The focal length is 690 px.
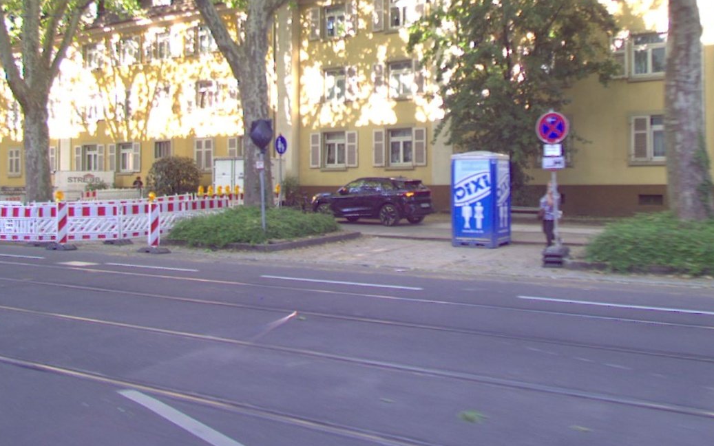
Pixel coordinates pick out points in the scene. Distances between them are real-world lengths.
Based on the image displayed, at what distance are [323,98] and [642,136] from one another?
14.2m

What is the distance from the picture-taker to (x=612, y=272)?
1187 cm

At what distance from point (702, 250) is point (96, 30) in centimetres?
3556

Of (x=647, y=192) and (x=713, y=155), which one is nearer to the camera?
(x=713, y=155)

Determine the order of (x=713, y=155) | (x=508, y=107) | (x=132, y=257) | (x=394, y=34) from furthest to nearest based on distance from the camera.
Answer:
(x=394, y=34) → (x=508, y=107) → (x=132, y=257) → (x=713, y=155)

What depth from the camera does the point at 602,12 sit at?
823 inches

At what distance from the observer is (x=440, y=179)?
92.7ft

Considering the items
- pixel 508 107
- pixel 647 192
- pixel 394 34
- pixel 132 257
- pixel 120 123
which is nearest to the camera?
pixel 132 257

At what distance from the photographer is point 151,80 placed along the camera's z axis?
3688cm

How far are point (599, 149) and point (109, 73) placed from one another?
27.3 meters

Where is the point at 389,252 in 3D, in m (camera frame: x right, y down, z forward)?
(0.75, 0.67, 16.03)

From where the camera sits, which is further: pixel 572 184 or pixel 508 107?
pixel 572 184

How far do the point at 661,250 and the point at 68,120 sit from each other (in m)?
37.1

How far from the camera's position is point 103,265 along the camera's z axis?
44.1 ft

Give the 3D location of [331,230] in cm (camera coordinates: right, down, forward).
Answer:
(-69, 18, 1907)

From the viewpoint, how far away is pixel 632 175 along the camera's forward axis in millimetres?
24338

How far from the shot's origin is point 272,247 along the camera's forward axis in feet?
53.5

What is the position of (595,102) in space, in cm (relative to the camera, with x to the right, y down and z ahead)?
(880, -433, 2488)

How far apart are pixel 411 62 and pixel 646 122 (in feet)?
32.5

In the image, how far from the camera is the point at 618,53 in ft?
79.7

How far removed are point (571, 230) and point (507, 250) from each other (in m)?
4.43

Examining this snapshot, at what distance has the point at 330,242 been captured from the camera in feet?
59.6

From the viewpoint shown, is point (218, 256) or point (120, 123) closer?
point (218, 256)
